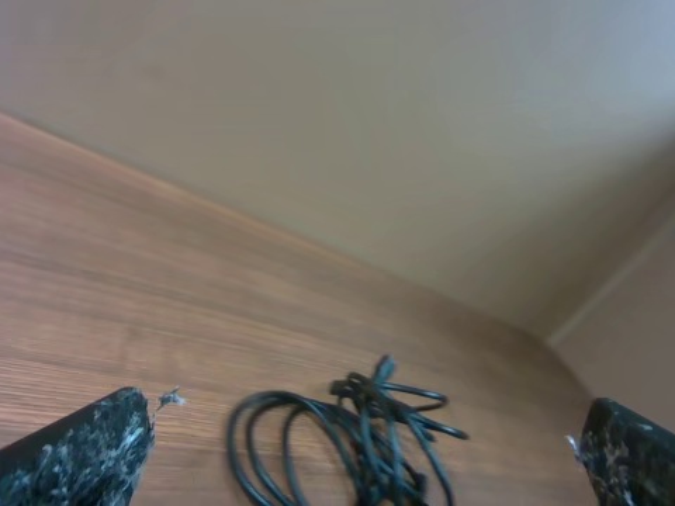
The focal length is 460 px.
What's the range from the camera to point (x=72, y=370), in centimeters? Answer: 31.0
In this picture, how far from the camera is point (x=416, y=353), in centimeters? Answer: 61.6
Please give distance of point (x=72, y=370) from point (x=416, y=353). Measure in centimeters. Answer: 42.0
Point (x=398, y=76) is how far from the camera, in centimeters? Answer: 60.6
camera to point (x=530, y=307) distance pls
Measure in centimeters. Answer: 96.7
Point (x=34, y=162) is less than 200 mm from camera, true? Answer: no
